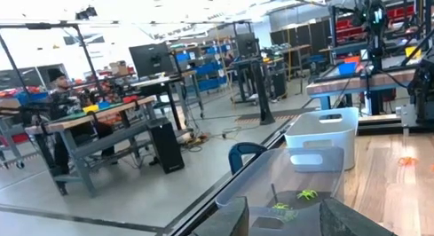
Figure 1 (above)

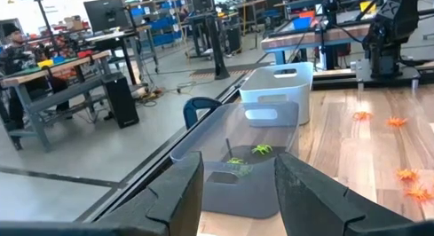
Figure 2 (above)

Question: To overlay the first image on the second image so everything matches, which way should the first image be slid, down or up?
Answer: up

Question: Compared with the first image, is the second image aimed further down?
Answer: yes

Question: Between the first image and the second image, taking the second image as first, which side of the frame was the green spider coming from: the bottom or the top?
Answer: the top

